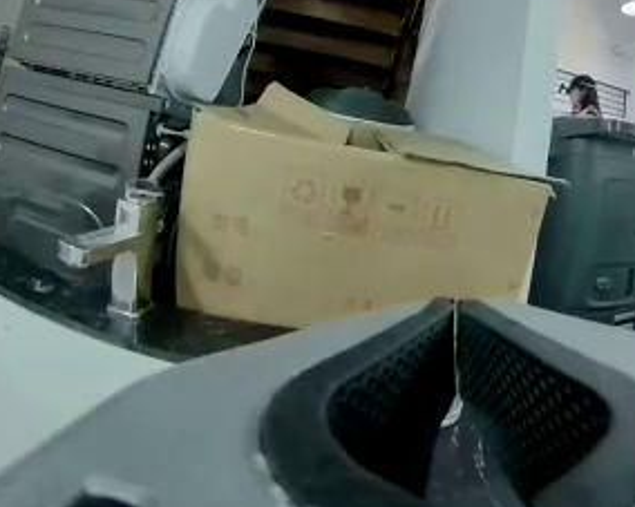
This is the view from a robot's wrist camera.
[request] Are the camera and pixel [392, 213] separated by more than 0.34 m? Yes or no?
[reply] Yes
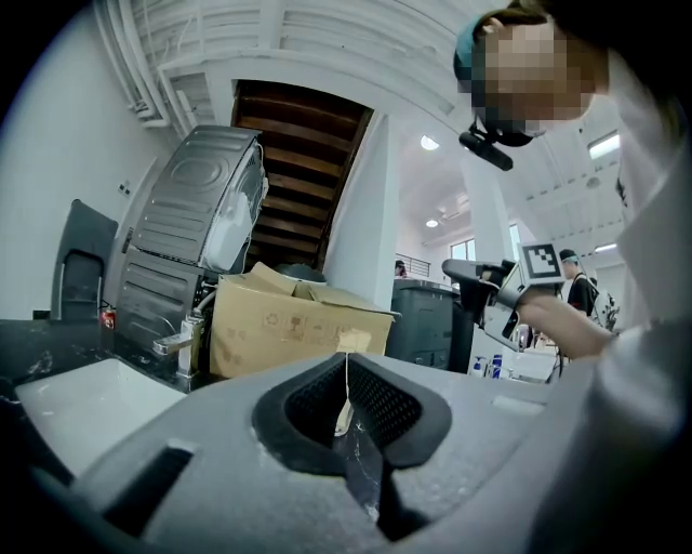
[request] Are the camera and pixel [487, 352] separated by more than 2 m? Yes or no?
[reply] No
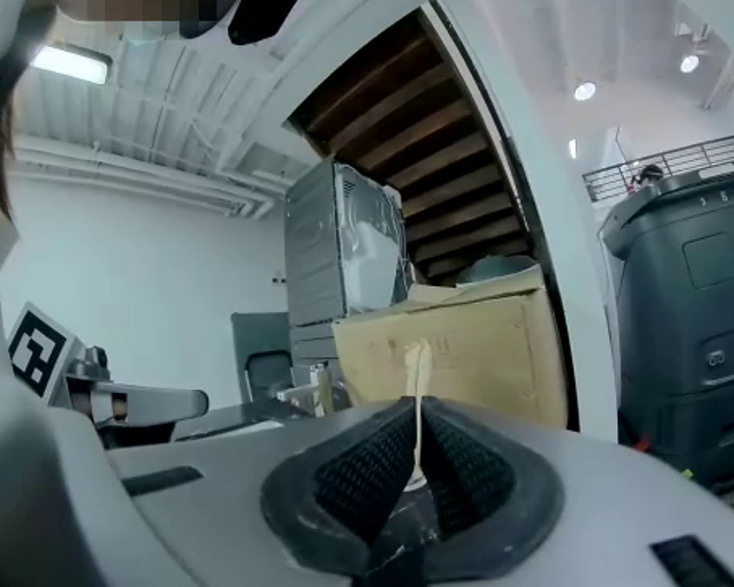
[request] Are the camera and pixel [282, 375] separated by more than 1 m? Yes or no?
[reply] Yes
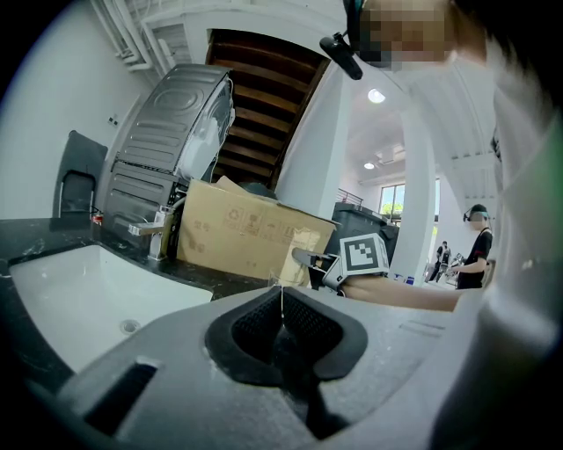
[request] Are the camera and pixel [359, 183] separated by more than 7 m? Yes or no?
[reply] No
